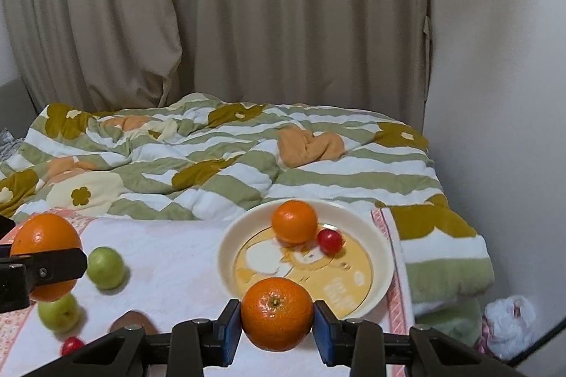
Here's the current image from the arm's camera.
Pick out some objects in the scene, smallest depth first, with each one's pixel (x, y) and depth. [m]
- small red fruit: [72, 343]; 0.259 m
- brown oval object: [133, 317]; 0.275 m
- green apple: [61, 315]; 0.278 m
- green apple: [106, 268]; 0.327 m
- white round plate: [378, 248]; 0.352 m
- small red fruit: [330, 242]; 0.360 m
- white plastic bag: [510, 321]; 0.542 m

